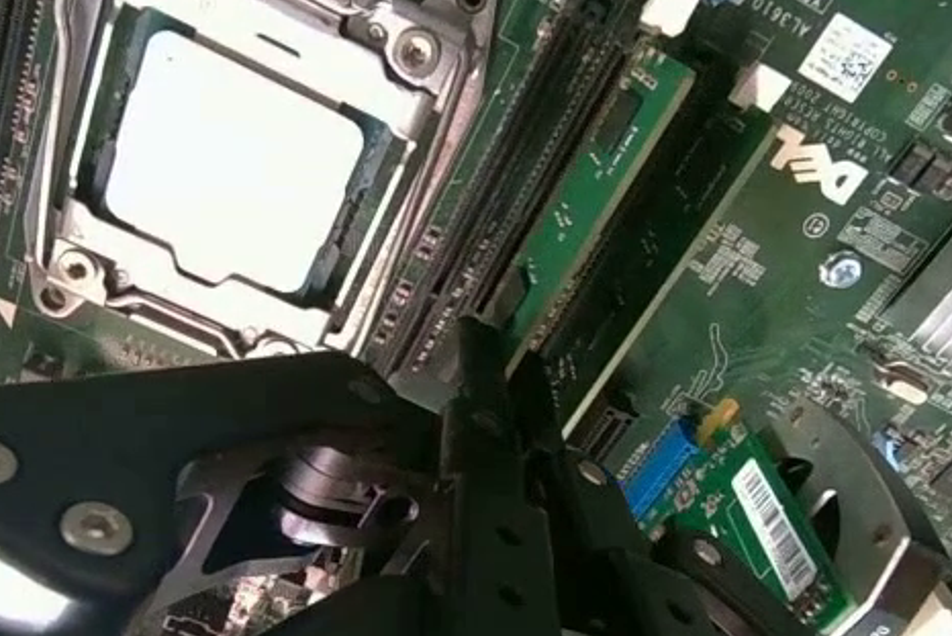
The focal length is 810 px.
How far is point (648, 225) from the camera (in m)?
0.153
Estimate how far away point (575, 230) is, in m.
0.151
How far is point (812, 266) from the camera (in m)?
0.169
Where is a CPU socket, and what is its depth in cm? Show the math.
Pixel: (262, 113)
Edges: (49, 107), (448, 177)
Span in pixels = sqrt((448 - 49)^2 + (177 - 107)^2) = 405 px
Actual span: about 7.8 cm
Depth = focal length * actual span / span in pixels = 810 * 7.8 / 405 = 15.6 cm
